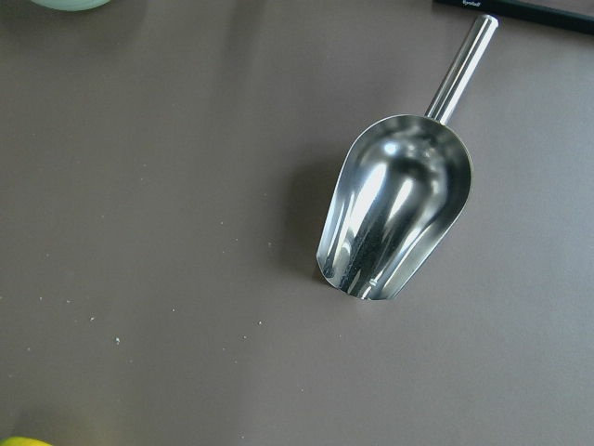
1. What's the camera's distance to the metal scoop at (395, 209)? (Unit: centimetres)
34.1
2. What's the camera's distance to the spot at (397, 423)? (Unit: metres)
0.331
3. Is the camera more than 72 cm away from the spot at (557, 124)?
No
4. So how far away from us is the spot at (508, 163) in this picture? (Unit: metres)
0.366
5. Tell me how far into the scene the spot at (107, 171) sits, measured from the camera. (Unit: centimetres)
36.1
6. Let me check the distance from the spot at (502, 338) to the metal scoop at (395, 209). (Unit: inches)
5.3
